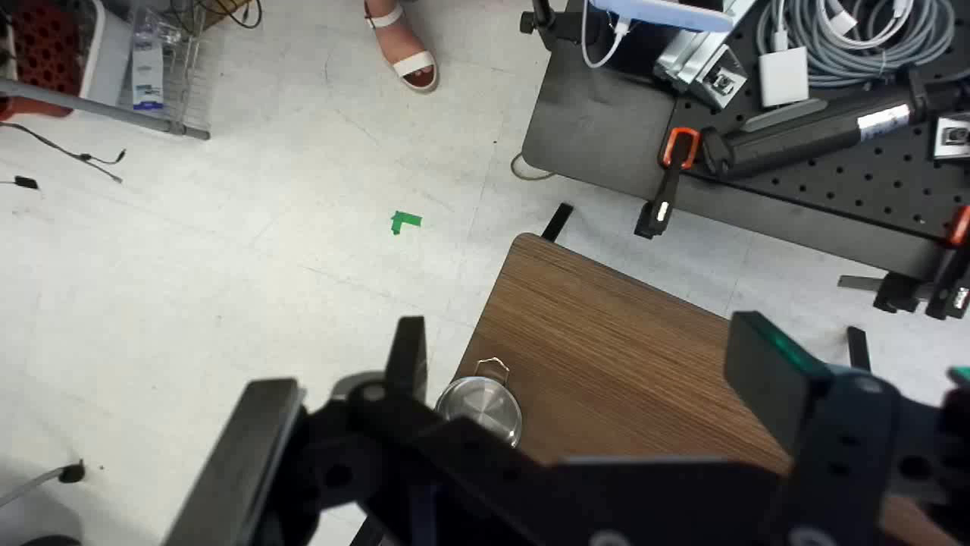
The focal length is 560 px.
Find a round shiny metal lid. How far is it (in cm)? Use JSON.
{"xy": [476, 399], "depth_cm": 64.5}
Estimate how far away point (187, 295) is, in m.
1.650
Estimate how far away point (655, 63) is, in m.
0.535
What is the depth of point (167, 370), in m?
1.690
